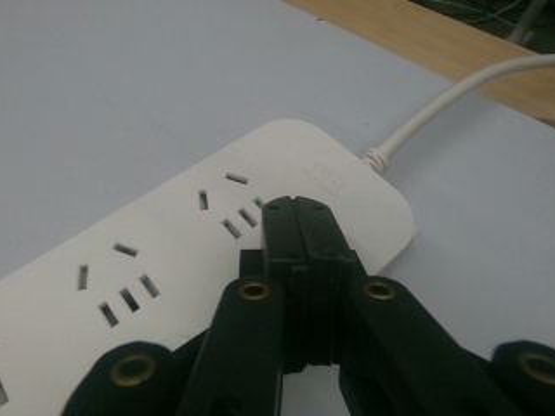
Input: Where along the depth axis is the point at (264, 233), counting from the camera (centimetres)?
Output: 8.5 centimetres.
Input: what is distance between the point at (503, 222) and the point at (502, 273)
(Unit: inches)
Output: 1.0 inches.
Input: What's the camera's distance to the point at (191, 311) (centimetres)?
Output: 10.1 centimetres.
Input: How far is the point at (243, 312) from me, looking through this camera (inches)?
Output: 2.6 inches.
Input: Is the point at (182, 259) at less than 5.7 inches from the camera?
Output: Yes.
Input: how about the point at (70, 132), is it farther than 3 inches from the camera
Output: Yes.
